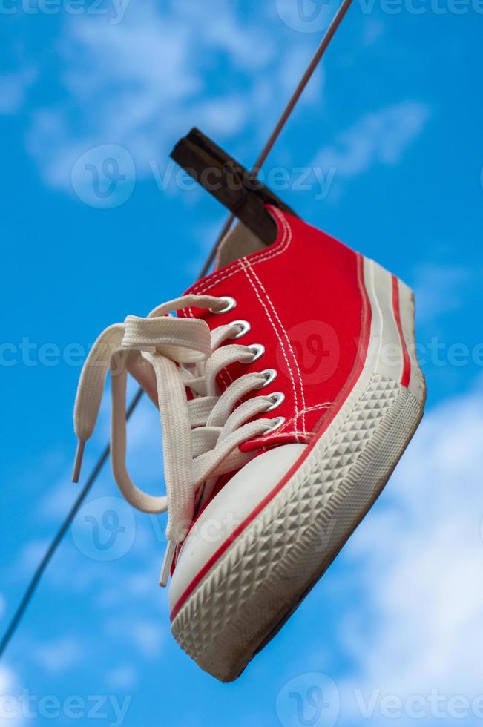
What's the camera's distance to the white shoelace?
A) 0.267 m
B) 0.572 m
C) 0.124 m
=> B) 0.572 m
